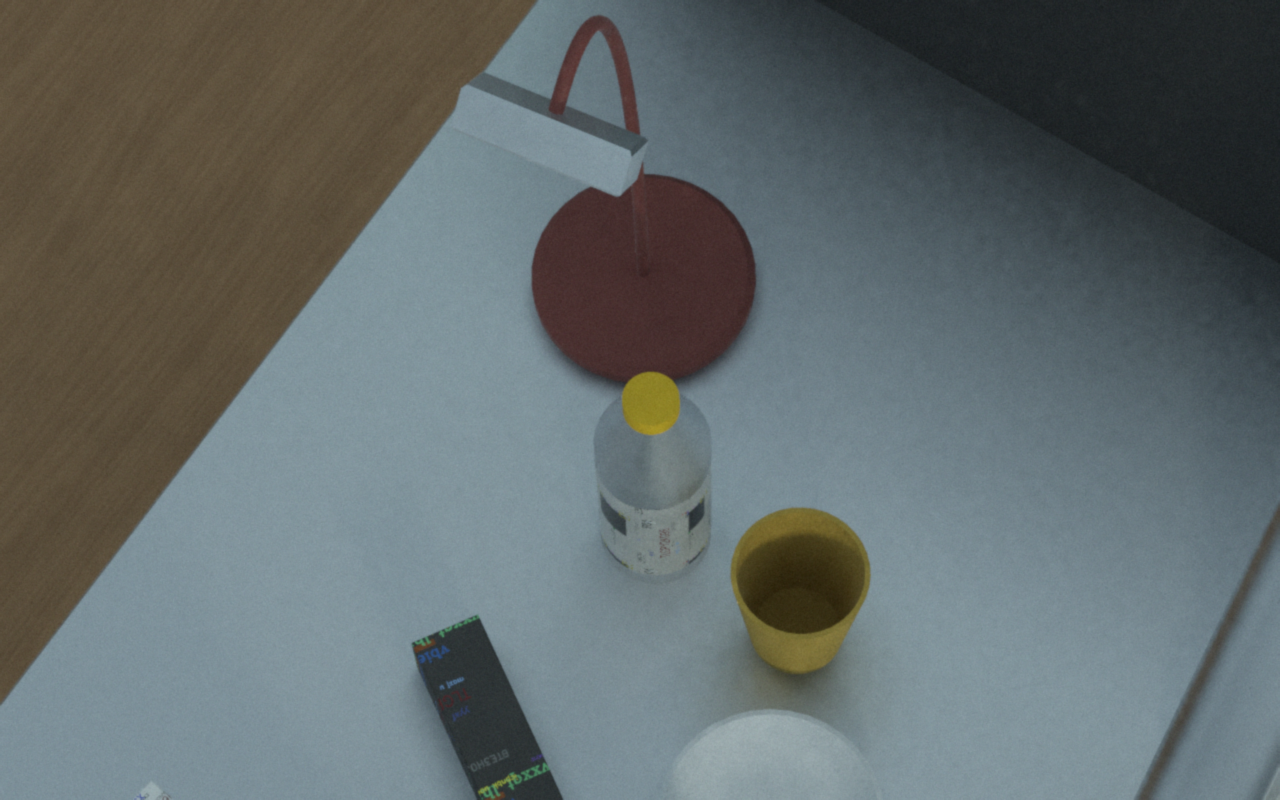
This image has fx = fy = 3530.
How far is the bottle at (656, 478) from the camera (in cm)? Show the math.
True size ≈ 6.2 cm
Opposite edges: (596, 478), (711, 478)
Size in the image = 711 − 596 = 115 px
Depth = focal length × true size / size in the image = 3530 × 6.2 / 115 = 190.3 cm
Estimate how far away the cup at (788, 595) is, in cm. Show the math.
True size ≈ 8.9 cm
Opposite edges: (758, 653), (831, 515)
Size in the image = √((831 − 758)² + (653 − 515)²) = 156 px
Depth = focal length × true size / size in the image = 3530 × 8.9 / 156 = 201.4 cm
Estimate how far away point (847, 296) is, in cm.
206.2
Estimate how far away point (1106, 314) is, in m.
2.06
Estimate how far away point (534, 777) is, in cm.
190.9
